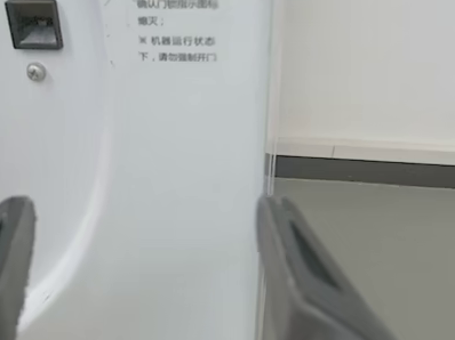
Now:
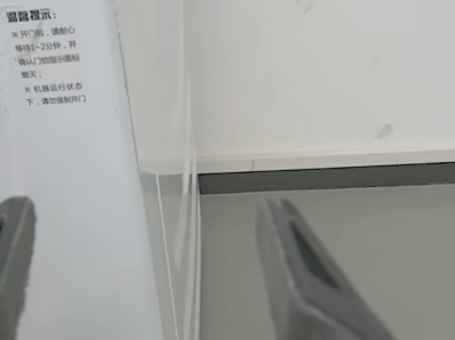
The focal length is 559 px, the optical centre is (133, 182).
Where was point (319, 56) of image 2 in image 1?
[425, 38]
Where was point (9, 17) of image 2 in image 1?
out of view
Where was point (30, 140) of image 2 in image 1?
[135, 104]
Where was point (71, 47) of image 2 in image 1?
out of view
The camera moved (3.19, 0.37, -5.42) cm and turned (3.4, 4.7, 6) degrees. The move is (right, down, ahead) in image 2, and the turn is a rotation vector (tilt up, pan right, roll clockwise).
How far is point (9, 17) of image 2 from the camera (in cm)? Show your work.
Match in image 1: out of view, so can't triangulate
Depth ≈ 24.8 cm
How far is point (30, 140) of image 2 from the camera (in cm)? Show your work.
Match in image 1: (135, 104)
Lens distortion: small
Without the rotation = (135, 104) rotated by (-3.4, -4.7, -6) degrees = (83, 140)
Parallax in x = 83 - 30 = 53 px
Pixels from centre = 83 - 133 = -50 px
Depth = (focal length · move right - pixels from centre · move ahead) / parallax = (559 · 3.19 - (-50) · (-5.42)) / 53 = (1783.21 - 271) / 53 = 1512.21 / 53 = 28.5 cm
